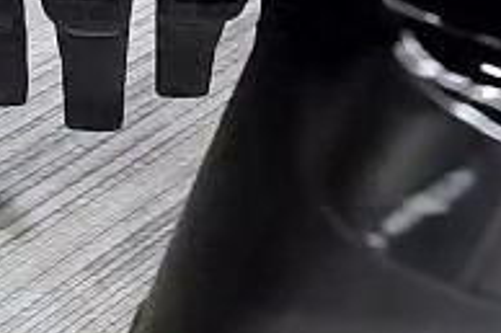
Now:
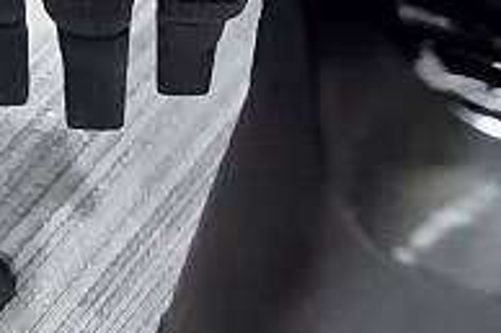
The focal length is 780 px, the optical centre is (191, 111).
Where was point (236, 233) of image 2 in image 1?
on the gripper
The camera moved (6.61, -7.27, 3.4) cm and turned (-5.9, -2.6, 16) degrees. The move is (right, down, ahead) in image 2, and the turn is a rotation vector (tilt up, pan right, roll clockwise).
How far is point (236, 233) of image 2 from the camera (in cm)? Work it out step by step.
Match in image 1: it moves with the camera, so can't triangulate
Estimated depth ≈ 8.2 cm
